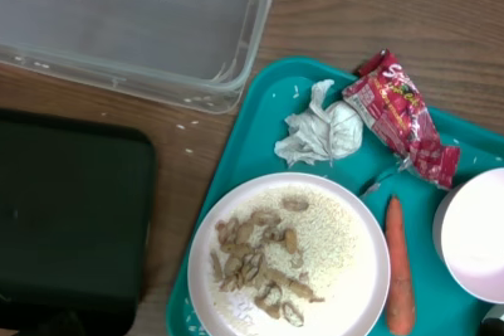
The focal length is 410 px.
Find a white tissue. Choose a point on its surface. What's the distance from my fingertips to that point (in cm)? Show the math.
Where the fingertips would meet: at (276, 334), depth ≈ 9.5 cm
White tissue: at (324, 139), depth ≈ 36.1 cm
Forward = object depth − fingertip depth = 36.1 − 9.5 = 26.6 cm
Right of the fingertips ≈ 4.0 cm
Down from the fingertips ≈ -7.8 cm
Total distance = √(forward² + right² + down²) = √(26.6² + 4.0² + (-7.8)²) = 28.0 cm
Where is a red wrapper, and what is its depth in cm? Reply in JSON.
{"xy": [383, 96], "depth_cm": 36.1}
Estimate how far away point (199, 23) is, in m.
0.38
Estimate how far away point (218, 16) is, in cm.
37.9
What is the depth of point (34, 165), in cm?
37.6
